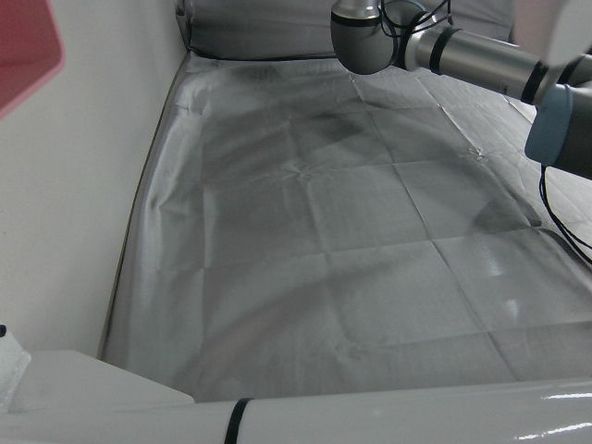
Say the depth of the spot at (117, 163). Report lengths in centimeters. The estimated depth of the spot at (117, 163) from the camera is 61.8cm.
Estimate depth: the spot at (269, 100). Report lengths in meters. From where the picture was taken, the spot at (269, 100) is about 1.011m away.
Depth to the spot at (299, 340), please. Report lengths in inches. The z-distance from the camera to the spot at (299, 340) is 20.9in.
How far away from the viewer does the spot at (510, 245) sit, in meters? The estimated depth of the spot at (510, 245) from the camera is 0.661m.
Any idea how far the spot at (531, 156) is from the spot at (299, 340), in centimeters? The distance separating the spot at (531, 156) and the spot at (299, 340) is roughly 44.6cm.
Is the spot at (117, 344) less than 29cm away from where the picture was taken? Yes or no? no
